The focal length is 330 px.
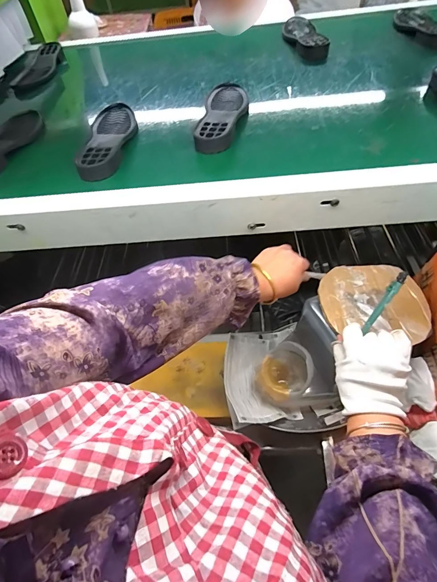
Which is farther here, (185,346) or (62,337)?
(185,346)

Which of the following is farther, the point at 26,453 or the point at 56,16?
the point at 56,16

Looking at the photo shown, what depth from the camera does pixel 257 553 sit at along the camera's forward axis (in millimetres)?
213

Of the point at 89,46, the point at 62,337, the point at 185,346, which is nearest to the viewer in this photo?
the point at 62,337

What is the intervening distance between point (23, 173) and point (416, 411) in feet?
2.728

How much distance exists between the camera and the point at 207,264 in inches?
16.04

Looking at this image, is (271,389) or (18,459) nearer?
(18,459)

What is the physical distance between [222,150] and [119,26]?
0.983m

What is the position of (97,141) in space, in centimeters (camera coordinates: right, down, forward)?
(-21.8, -27.2, 59.2)

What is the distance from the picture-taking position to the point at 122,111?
67.3 centimetres

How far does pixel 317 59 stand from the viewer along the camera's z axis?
2.501ft

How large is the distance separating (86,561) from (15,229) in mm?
505

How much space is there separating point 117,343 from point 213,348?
378 mm

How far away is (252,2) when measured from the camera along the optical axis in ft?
3.802

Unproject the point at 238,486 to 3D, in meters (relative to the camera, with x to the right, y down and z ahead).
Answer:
(0.016, 0.160, 0.266)

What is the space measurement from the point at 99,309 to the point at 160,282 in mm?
81

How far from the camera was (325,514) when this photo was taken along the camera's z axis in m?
0.290

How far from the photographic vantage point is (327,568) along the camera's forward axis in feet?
0.883

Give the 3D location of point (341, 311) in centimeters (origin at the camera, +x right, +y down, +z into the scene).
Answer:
(18.5, 3.1, 49.2)

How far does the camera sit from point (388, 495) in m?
0.286

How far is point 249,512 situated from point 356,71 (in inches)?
33.76

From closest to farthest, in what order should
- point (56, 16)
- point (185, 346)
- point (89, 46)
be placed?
1. point (185, 346)
2. point (89, 46)
3. point (56, 16)

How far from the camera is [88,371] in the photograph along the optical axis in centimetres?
28.8
